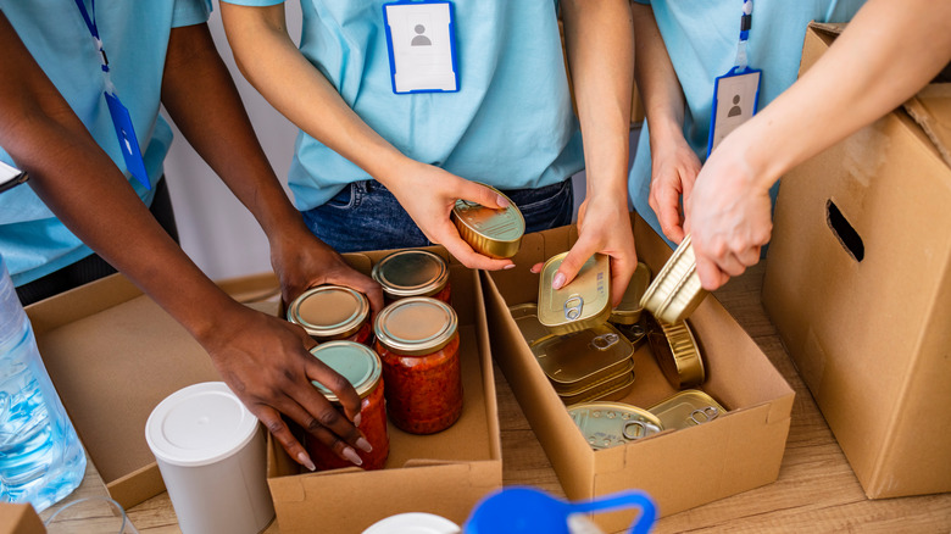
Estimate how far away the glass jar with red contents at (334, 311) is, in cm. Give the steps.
Endpoints: (287, 310), (371, 315)
Real size ≈ 12.2 cm
Size in the image = √((371 - 287)² + (315 - 310)²) = 84 px
Focal length ≈ 700 px
Depth = focal length · real size / size in the image = 700 · 12.2 / 84 = 101.7 cm
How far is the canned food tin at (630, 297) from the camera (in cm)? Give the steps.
Endpoints: (648, 266), (616, 325)
Real size ≈ 11.3 cm
Size in the image = √((648 - 616)² + (325 - 266)²) = 67 px
Depth = focal length · real size / size in the image = 700 · 11.3 / 67 = 118.1 cm
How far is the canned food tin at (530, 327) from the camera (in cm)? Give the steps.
Endpoints: (518, 304), (538, 342)
Real size ≈ 7.2 cm
Size in the image = √((538 - 518)² + (342 - 304)²) = 43 px
Depth = focal length · real size / size in the image = 700 · 7.2 / 43 = 117.2 cm
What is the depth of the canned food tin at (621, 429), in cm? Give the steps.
Endpoints: (579, 431), (656, 416)
Real size ≈ 10.8 cm
Size in the image = √((656 - 579)² + (431 - 416)²) = 78 px
Depth = focal length · real size / size in the image = 700 · 10.8 / 78 = 96.9 cm
